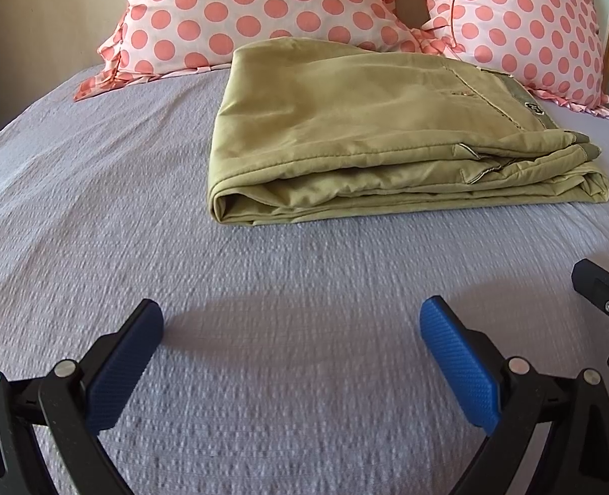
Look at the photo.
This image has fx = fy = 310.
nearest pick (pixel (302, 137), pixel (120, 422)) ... pixel (120, 422)
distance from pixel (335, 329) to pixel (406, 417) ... 4 centimetres
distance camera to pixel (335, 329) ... 11 centimetres
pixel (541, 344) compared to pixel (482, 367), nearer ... pixel (482, 367)
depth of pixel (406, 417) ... 9 centimetres
